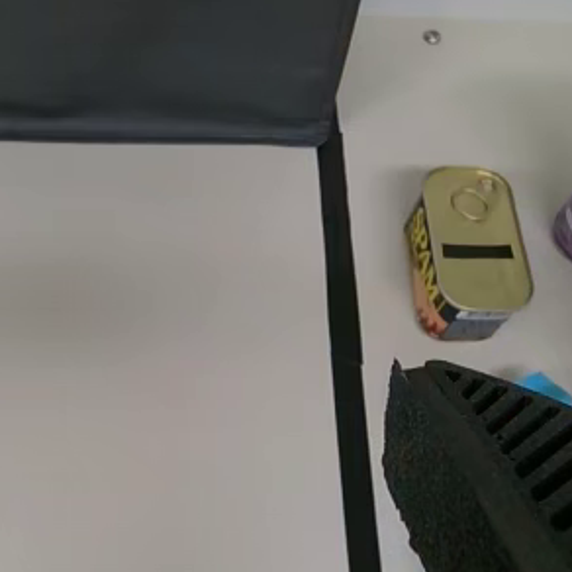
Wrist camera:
**Question:** What does the small tin at pixel (473,273) measure across?
**Answer:** 6.3 centimeters.

**Question:** Along the viewing direction, how far away is the small tin at pixel (473,273)?
**Answer:** 45.0 centimeters.

**Question:** What is the longest measurement of the small tin at pixel (473,273)?
**Answer:** 10.9 centimeters.

